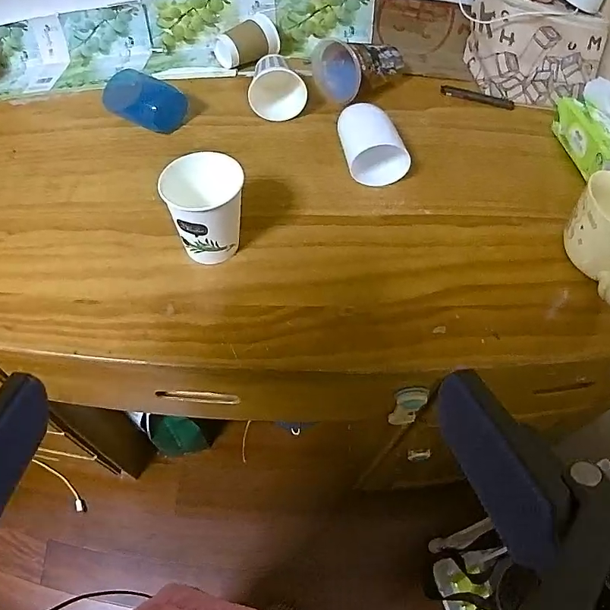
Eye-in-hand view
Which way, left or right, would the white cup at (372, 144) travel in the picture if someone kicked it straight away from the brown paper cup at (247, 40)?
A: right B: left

A: right

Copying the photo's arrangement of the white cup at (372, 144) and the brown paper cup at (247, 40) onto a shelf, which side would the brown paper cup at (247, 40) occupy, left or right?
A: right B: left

B: left

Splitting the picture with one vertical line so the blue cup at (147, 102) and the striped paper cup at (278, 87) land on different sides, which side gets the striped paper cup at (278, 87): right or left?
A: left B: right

B: right

